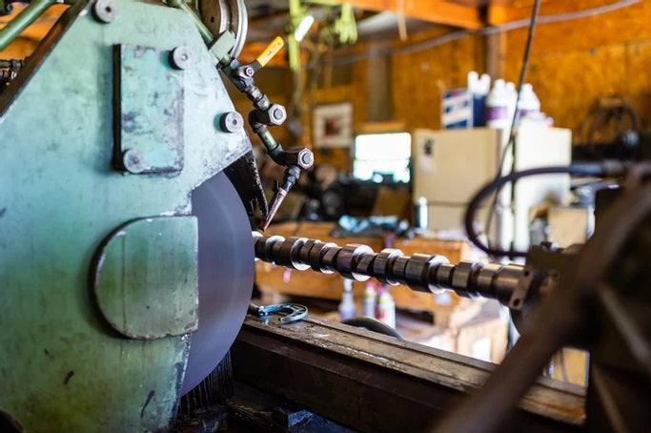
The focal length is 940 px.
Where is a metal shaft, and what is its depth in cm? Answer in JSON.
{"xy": [391, 266], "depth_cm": 147.1}
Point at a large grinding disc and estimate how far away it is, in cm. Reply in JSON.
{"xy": [220, 276], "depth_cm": 147.3}
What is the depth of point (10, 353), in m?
1.316
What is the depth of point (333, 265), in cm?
153.0
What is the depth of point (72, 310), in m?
1.341
